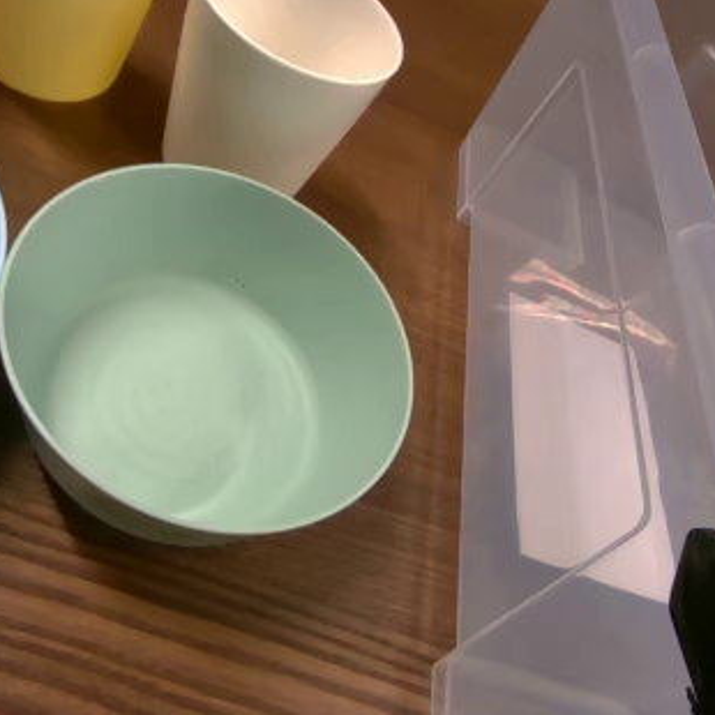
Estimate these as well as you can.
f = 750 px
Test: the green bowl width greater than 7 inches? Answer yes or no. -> no
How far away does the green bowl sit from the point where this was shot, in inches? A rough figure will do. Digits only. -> 10
